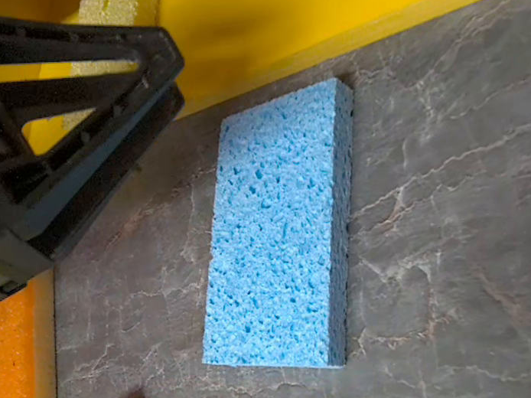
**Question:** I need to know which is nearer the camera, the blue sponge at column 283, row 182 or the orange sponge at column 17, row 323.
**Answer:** I'd say the blue sponge.

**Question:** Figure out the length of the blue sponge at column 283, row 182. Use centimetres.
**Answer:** I'd guess 11.8 centimetres.

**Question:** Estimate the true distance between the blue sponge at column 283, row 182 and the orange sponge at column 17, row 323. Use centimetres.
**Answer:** Somewhere around 23.6 centimetres.

